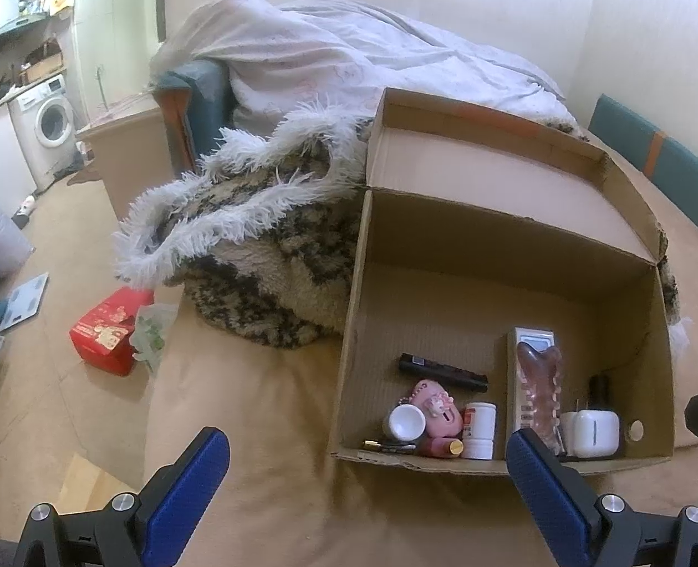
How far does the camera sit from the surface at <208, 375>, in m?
0.293 m

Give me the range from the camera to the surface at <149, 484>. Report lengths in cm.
6.7 cm

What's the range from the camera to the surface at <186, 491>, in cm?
7.1 cm

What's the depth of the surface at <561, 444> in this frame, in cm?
23.1 cm

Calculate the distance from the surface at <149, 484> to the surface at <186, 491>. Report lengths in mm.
10 mm

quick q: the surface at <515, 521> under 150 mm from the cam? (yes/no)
No

